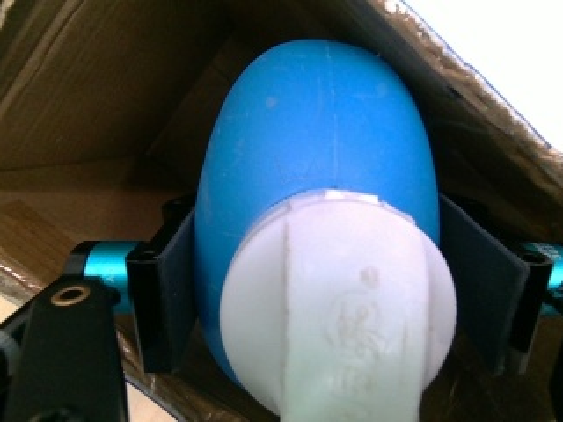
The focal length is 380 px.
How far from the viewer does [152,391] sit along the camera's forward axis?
7.9 cm

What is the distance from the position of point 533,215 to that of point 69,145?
0.509 ft

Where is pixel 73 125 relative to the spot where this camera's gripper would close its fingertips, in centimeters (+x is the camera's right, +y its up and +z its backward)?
(-8.4, 3.7, -2.0)

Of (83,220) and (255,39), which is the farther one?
(255,39)

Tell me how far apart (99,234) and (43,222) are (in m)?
0.019

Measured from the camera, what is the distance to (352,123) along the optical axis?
0.076 meters

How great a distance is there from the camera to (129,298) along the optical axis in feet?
0.245

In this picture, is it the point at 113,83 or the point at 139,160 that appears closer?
the point at 113,83

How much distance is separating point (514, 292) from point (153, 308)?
70 mm

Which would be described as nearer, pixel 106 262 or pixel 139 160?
pixel 106 262

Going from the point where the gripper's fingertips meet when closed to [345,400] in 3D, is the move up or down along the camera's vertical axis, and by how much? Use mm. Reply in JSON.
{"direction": "down", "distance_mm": 19}

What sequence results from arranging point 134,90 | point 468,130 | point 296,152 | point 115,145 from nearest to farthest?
point 296,152 < point 468,130 < point 134,90 < point 115,145

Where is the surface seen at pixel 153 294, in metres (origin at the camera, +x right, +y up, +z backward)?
(-0.025, -0.016, -0.074)

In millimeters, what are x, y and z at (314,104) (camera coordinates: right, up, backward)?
(7, 22, -78)

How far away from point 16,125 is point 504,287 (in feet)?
0.413

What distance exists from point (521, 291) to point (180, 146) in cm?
20.8

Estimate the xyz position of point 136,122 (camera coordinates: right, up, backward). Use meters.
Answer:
(-0.072, 0.044, -0.190)

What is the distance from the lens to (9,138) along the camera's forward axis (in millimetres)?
105

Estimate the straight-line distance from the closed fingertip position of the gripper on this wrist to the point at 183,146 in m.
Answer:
0.153

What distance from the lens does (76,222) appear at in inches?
4.77

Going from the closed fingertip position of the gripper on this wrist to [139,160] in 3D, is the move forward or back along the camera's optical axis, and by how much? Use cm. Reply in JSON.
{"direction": "forward", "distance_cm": 10.5}

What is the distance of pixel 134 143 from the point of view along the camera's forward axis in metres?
0.207

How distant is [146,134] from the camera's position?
0.715ft

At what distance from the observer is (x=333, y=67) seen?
0.083 meters

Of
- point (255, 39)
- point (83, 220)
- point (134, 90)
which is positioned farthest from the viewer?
point (255, 39)

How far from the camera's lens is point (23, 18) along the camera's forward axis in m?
0.081
